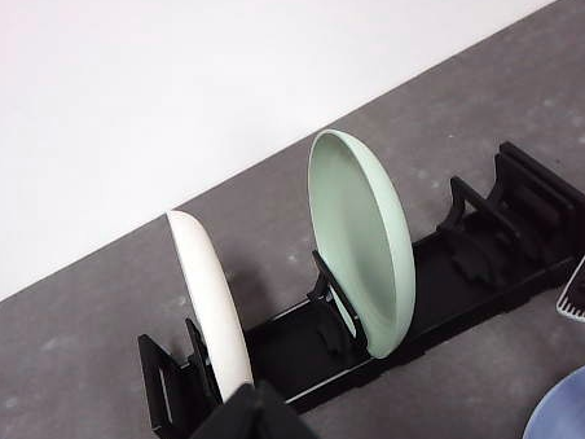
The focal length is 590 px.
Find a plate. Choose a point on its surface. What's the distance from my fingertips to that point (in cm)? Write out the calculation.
Where the fingertips would meet: at (254, 402), depth ≈ 13.3 cm
Plate: at (361, 231), depth ≈ 53.0 cm
Ahead = object depth − fingertip depth = 53.0 − 13.3 = 39.7 cm
Right of the fingertips ≈ 9.7 cm
Down from the fingertips ≈ -7.4 cm
Total distance = √(ahead² + right² + down²) = √(39.7² + 9.7² + (-7.4)²) = 41.5 cm
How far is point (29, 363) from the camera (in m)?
0.753
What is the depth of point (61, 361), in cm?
72.6
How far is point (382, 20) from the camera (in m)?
0.776
